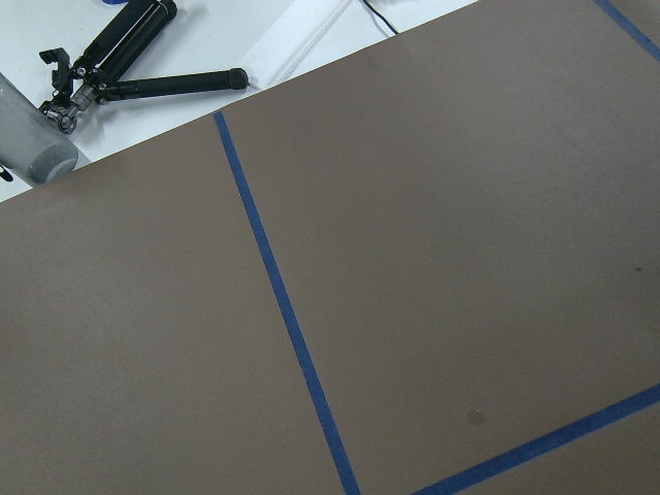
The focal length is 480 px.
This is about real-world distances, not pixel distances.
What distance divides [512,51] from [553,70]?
0.148 feet

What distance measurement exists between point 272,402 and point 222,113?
0.983 feet

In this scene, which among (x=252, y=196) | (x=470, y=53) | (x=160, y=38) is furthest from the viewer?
(x=160, y=38)

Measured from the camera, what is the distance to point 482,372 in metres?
0.348

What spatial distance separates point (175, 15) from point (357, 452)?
2.251ft

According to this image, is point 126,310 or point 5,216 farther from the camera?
point 5,216

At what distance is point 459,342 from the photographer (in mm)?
360

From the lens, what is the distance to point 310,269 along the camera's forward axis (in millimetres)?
407

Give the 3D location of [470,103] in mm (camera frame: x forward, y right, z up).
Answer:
(453, 132, 138)

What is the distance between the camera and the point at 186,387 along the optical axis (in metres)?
0.382

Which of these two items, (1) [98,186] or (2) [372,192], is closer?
(2) [372,192]

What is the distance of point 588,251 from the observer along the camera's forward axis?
1.225ft

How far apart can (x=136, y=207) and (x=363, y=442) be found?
0.998 feet

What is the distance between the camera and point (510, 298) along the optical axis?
368 mm

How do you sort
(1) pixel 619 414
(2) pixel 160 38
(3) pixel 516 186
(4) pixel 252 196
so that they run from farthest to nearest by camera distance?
(2) pixel 160 38, (4) pixel 252 196, (3) pixel 516 186, (1) pixel 619 414

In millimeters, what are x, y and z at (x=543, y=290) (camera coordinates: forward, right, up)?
(366, 163, -31)

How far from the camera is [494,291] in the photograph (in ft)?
1.223

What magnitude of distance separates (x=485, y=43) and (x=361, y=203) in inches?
8.53

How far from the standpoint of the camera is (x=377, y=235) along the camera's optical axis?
0.410m

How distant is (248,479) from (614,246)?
0.326 metres

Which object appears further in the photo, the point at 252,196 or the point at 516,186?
the point at 252,196

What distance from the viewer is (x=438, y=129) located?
17.58 inches

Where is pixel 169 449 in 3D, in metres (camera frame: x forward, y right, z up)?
(0.363, -0.122, -0.151)
